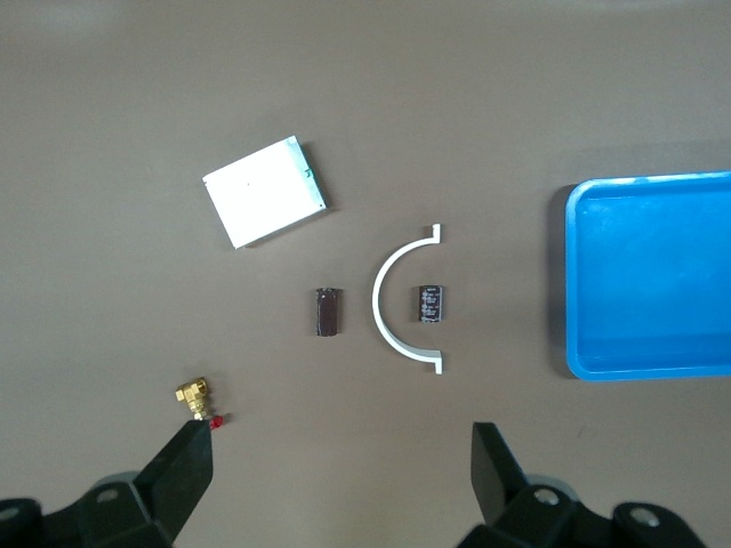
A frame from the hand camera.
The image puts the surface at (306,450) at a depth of 640 millimetres.
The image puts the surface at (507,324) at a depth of 608 millimetres.
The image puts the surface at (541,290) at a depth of 600 millimetres.
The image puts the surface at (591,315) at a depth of 600 millimetres.
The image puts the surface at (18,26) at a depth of 578 millimetres.
